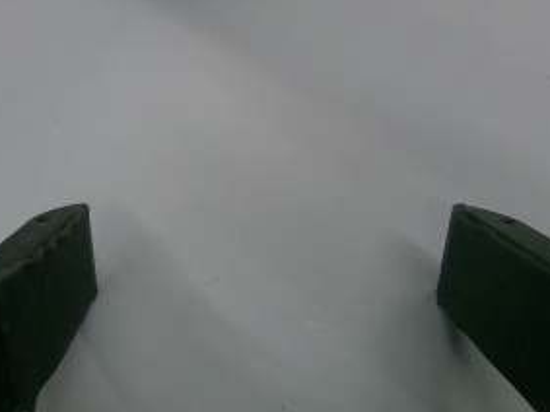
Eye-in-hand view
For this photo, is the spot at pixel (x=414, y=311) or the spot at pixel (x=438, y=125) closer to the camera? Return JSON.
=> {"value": "spot at pixel (x=414, y=311)"}
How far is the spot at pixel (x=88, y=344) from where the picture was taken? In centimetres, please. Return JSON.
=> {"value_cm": 9.6}
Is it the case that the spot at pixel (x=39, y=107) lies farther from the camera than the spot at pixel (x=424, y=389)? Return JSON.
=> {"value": true}
